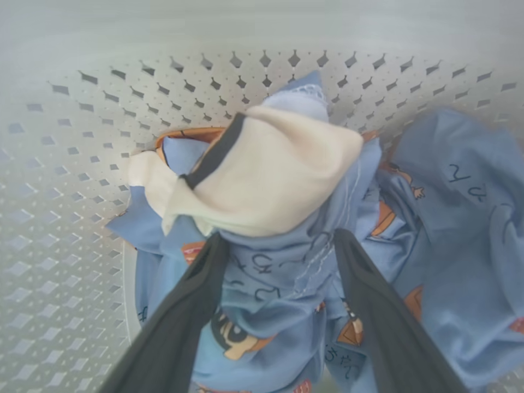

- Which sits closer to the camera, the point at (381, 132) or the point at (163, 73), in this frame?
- The point at (163, 73).
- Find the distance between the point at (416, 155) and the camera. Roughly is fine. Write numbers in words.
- Thirteen centimetres.
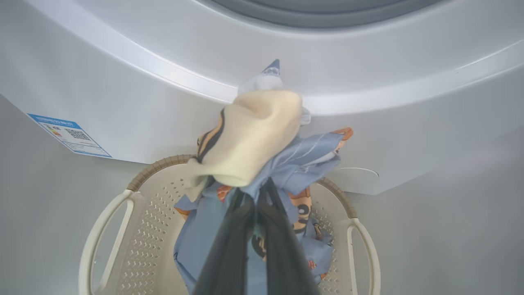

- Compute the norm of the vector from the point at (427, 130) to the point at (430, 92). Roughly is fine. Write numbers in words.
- Five centimetres.
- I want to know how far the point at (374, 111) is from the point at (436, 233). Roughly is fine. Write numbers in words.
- Forty-two centimetres.
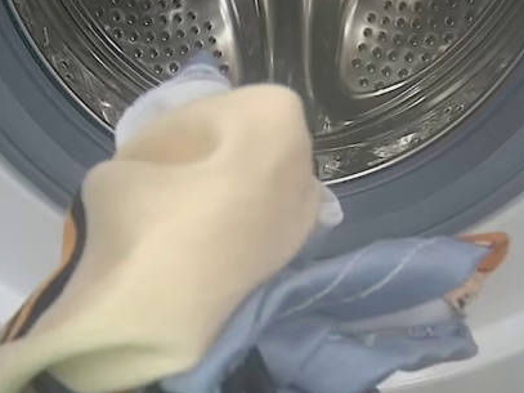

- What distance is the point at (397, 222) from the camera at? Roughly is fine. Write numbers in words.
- Thirty-three centimetres.
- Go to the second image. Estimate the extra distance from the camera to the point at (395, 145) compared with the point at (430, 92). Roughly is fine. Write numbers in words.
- Six centimetres.
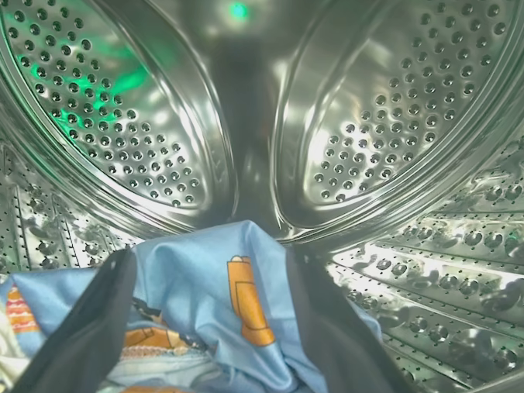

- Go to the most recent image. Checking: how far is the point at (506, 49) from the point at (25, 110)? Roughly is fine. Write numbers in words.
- Forty-four centimetres.
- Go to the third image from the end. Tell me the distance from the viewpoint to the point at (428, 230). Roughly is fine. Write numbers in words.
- Forty-one centimetres.
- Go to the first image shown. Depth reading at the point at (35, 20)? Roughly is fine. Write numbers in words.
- Nine centimetres.
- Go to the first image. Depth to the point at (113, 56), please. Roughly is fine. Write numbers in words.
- Eleven centimetres.
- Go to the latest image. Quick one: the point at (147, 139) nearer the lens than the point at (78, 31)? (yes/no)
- No.
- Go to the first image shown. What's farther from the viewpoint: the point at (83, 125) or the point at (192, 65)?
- The point at (83, 125).
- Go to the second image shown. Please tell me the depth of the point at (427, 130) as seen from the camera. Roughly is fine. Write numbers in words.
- Twenty centimetres.
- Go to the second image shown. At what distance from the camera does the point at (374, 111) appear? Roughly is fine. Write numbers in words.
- Nineteen centimetres.
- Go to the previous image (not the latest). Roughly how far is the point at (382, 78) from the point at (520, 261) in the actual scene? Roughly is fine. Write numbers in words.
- Thirty-six centimetres.
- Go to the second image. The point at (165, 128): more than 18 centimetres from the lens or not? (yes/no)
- Yes.
